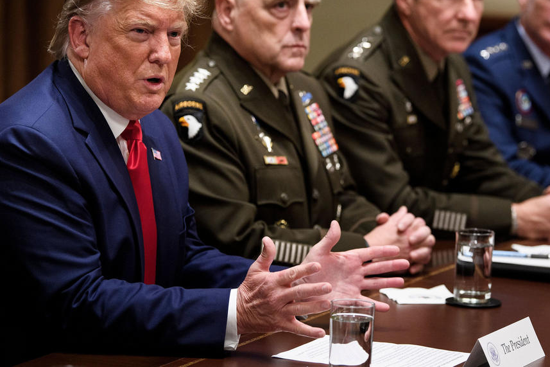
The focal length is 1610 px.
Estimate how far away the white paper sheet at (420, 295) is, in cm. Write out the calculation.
Edges: (387, 298), (452, 293)
Physical size ≈ 11.6 cm
Size in the image = √((452 − 387)² + (298 − 293)²) = 65 px
Depth = focal length × physical size ÷ size in the image = 1610 × 11.6 ÷ 65 = 287.3 cm
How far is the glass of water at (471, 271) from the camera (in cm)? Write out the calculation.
Edges: (475, 228), (472, 304)
Physical size ≈ 13.4 cm
Size in the image = √((475 − 472)² + (304 − 228)²) = 76 px
Depth = focal length × physical size ÷ size in the image = 1610 × 13.4 ÷ 76 = 283.9 cm
